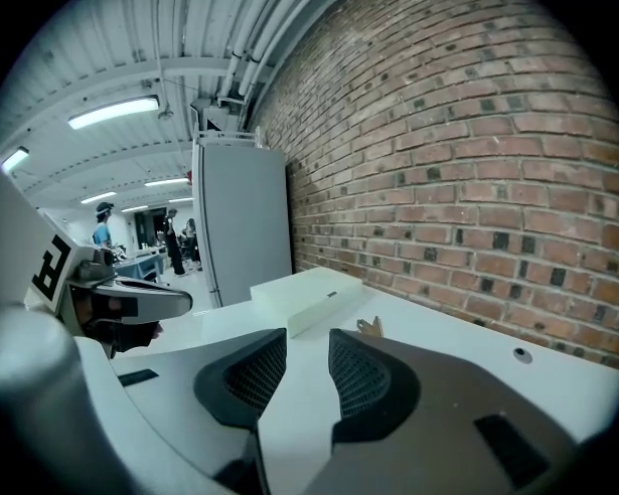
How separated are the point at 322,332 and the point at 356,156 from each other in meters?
0.644

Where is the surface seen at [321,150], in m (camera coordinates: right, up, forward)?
(0.063, 0.513, 0.727)

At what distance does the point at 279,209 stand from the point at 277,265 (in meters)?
0.356

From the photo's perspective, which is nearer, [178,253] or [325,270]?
[325,270]

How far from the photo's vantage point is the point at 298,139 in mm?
885

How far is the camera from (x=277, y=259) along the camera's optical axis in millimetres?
967

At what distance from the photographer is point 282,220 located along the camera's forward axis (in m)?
0.960

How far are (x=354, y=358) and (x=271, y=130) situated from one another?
1678mm

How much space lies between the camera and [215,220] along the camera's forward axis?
735 mm

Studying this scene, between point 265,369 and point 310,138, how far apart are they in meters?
1.004

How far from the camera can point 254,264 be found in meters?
0.881

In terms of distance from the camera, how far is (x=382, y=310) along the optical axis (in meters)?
0.420

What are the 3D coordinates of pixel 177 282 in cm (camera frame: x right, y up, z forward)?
(-275.8, -70.1, 253.6)

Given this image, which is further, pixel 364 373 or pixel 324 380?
pixel 324 380

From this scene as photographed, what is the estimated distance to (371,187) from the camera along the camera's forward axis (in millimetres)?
531

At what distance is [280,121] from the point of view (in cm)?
105.6

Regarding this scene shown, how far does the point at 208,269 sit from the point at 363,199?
846mm

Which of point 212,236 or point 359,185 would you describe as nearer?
point 359,185

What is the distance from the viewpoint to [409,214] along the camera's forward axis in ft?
1.414

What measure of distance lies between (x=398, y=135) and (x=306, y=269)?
86.7 centimetres

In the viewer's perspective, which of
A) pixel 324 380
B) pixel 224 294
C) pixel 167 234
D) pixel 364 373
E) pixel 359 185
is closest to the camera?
pixel 364 373

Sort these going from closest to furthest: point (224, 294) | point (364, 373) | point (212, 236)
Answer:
1. point (364, 373)
2. point (212, 236)
3. point (224, 294)

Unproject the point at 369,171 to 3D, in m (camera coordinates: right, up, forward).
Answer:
(0.228, 0.290, 0.524)
